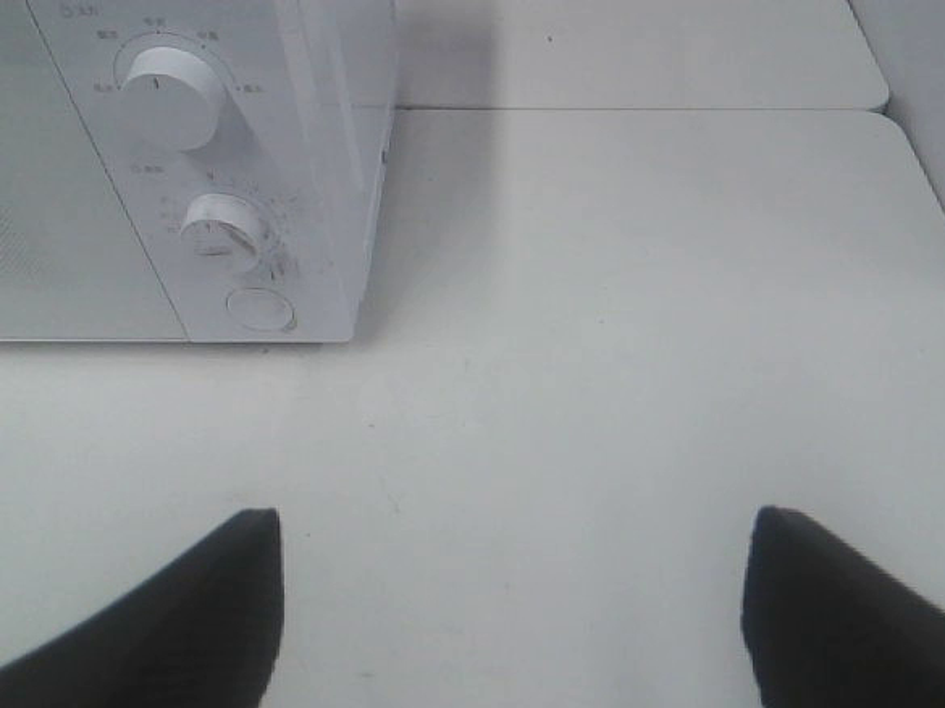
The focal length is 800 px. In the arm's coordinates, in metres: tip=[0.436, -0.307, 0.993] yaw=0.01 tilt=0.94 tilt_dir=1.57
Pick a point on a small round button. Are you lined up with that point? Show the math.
Small round button: pixel (256, 307)
Where the gripper would land if it went straight down: below the picture
Error right in the picture ≈ -0.131 m
Error up in the picture ≈ 0.222 m
Picture right, in the arm's axes = (cos(yaw), sin(yaw)) = (cos(0.01), sin(0.01)) = (1.000, 0.010)
Picture up, in the arm's axes = (-sin(yaw), cos(yaw)) = (-0.010, 1.000)
Move = error right × picture right + error up × picture up = -0.131 × (1.000, 0.010) + 0.222 × (-0.010, 1.000) = (-0.133, 0.221) m
Target = tip + move = (0.436, -0.307) + (-0.133, 0.221) = (0.303, -0.086) m
Length of the move = √((-0.133)² + 0.221²) = 0.258 m
Lined up (within 0.02 m)? 0.258 ≥ 0.02, so no
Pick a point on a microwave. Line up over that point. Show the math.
Microwave: pixel (196, 144)
Where the gripper would land if it went straight down: below the picture
Error right in the picture ≈ -0.124 m
Error up in the picture ≈ 0.215 m
Picture right, in the arm's axes = (cos(yaw), sin(yaw)) = (cos(0.01), sin(0.01)) = (1.000, 0.010)
Picture up, in the arm's axes = (-sin(yaw), cos(yaw)) = (-0.010, 1.000)
Move = error right × picture right + error up × picture up = -0.124 × (1.000, 0.010) + 0.215 × (-0.010, 1.000) = (-0.126, 0.214) m
Target = tip + move = (0.436, -0.307) + (-0.126, 0.214) = (0.310, -0.093) m
Length of the move = √((-0.126)² + 0.214²) = 0.248 m
Lined up before the move (within 0.02 m)? 0.248 ≥ 0.02, so no
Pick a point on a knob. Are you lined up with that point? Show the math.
Knob: pixel (173, 96)
Where the gripper would land if it went straight down: below the picture
Error right in the picture ≈ -0.126 m
Error up in the picture ≈ 0.217 m
Picture right, in the arm's axes = (cos(yaw), sin(yaw)) = (cos(0.01), sin(0.01)) = (1.000, 0.010)
Picture up, in the arm's axes = (-sin(yaw), cos(yaw)) = (-0.010, 1.000)
Move = error right × picture right + error up × picture up = -0.126 × (1.000, 0.010) + 0.217 × (-0.010, 1.000) = (-0.128, 0.216) m
Target = tip + move = (0.436, -0.307) + (-0.128, 0.216) = (0.308, -0.091) m
Length of the move = √((-0.128)² + 0.216²) = 0.251 m
Lined up (within 0.02 m)? 0.251 ≥ 0.02, so no
